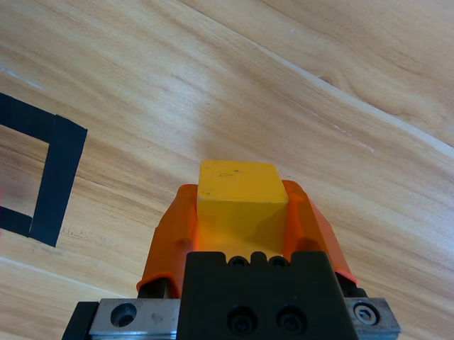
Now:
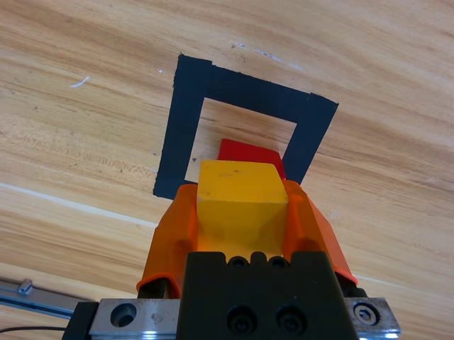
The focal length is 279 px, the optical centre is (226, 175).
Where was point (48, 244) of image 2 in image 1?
out of view
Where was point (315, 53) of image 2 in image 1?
[52, 75]
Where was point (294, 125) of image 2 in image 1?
[47, 144]
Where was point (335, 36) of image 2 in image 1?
[70, 61]
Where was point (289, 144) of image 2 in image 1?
[46, 164]
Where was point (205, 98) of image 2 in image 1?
out of view
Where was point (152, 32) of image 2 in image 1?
out of view
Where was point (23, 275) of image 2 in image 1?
out of view
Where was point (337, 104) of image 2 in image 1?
[86, 130]
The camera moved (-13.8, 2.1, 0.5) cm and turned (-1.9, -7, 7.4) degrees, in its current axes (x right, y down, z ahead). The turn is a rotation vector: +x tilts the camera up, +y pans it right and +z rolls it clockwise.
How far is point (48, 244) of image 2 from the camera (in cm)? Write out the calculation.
Match in image 1: out of view, so can't triangulate
Depth ≈ 24.2 cm
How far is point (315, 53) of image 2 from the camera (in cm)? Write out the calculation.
Match in image 1: (52, 75)
Lens distortion: small
Corrected for the turn = (52, 75) rotated by (1.9, 7, -7.4) degrees = (84, 92)
Shift in x = 84 - 315 = -231 px
Pixels from centre = 84 - 226 = -142 px
Depth = (focal length * move right - pixels from centre * move ahead) / shift = (279 * (-13.8) - (-142) * 0.5) / (-231) = (-3850.2 - (-71)) / (-231) = -3779.2 / (-231) = 16.4 cm
